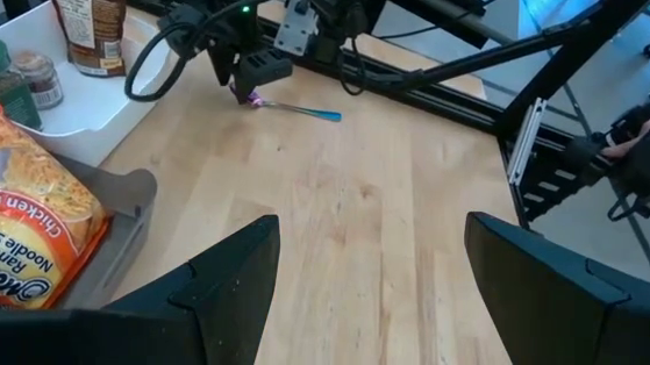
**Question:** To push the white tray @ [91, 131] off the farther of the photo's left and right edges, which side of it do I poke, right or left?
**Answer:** left

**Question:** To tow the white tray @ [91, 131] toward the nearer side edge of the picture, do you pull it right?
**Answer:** no

